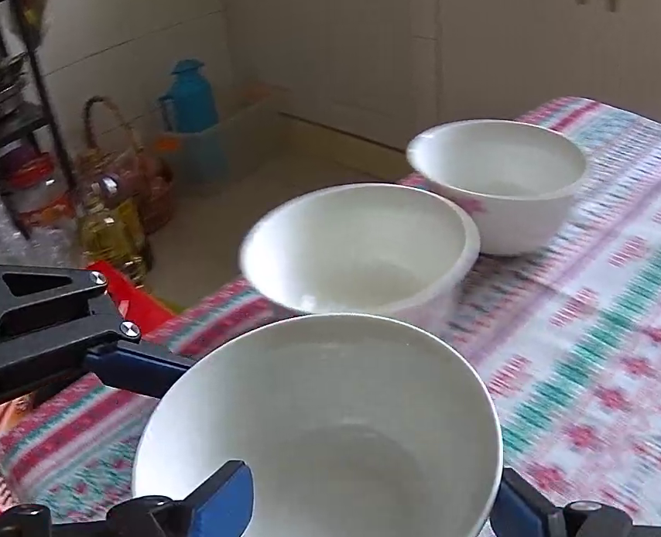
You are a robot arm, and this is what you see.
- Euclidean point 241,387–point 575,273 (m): 0.228
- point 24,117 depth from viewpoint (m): 1.258
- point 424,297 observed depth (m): 0.235
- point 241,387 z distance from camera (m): 0.176
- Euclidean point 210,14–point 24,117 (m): 0.722
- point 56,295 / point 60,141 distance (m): 1.259
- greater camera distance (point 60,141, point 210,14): point 210,14
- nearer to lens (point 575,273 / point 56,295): point 56,295
